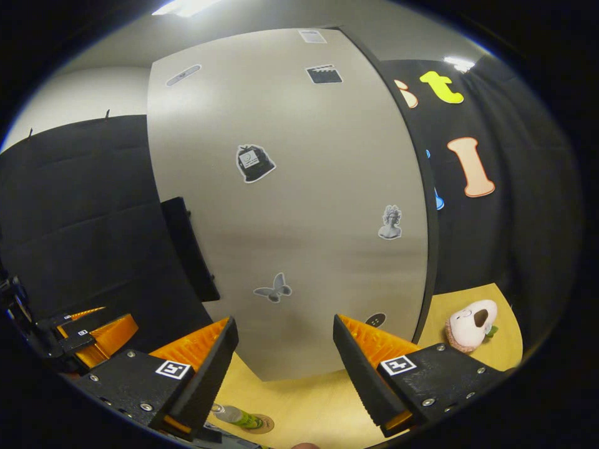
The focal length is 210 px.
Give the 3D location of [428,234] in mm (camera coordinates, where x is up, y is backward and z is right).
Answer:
(-15, -266, 202)

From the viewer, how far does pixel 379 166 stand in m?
0.234

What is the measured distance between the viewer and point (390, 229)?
0.829ft

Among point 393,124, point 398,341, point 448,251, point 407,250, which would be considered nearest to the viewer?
point 398,341

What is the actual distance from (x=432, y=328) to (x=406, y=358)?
23.31 inches

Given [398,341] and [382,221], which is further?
[382,221]

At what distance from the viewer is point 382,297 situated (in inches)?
10.96

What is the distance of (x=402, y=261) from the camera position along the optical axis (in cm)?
26.8

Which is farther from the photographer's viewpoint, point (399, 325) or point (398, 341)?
point (399, 325)

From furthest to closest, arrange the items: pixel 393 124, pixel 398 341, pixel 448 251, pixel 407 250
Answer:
pixel 448 251 > pixel 407 250 > pixel 393 124 > pixel 398 341

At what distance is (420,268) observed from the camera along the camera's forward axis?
0.908 ft

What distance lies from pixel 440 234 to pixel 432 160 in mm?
351

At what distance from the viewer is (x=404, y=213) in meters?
0.252

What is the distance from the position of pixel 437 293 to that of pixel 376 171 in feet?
2.597

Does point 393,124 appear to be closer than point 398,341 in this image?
No

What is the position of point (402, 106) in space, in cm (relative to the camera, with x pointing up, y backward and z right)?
(20.4, -22.6, 16.2)

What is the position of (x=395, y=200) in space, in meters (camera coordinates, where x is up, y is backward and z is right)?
(0.037, -0.246, 0.129)

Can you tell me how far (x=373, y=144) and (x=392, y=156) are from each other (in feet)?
0.109

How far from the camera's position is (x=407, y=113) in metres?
0.228

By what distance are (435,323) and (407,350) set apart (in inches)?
23.48

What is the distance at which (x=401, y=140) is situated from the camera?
0.233 meters

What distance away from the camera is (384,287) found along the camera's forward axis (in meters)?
0.274

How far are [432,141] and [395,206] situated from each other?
2.439 feet
